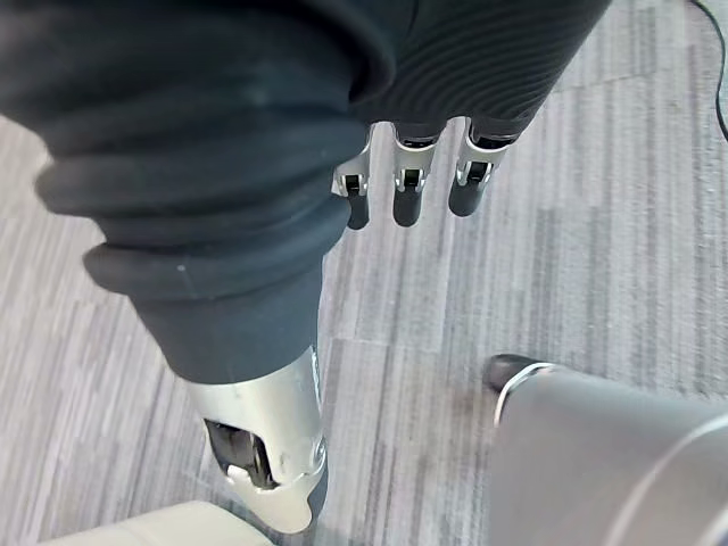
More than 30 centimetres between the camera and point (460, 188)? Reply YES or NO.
NO
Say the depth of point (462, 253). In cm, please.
58.3
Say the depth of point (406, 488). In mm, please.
550
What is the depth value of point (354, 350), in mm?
642
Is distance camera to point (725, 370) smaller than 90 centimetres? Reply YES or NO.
YES
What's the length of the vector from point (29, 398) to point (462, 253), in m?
1.879
